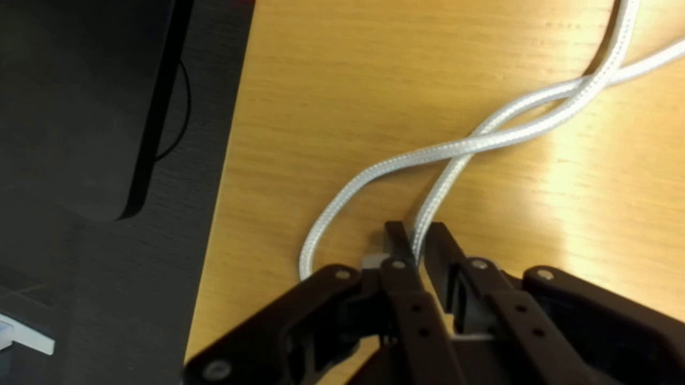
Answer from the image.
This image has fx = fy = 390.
distance camera to the tabletop near (x=332, y=96)	18.4 centimetres
the surface at (x=330, y=183) camera depth	19.0 centimetres
the surface at (x=6, y=54) camera distance	23.7 centimetres
straight-line distance the tabletop near (x=332, y=96) to the surface at (x=539, y=294)	12.0 centimetres
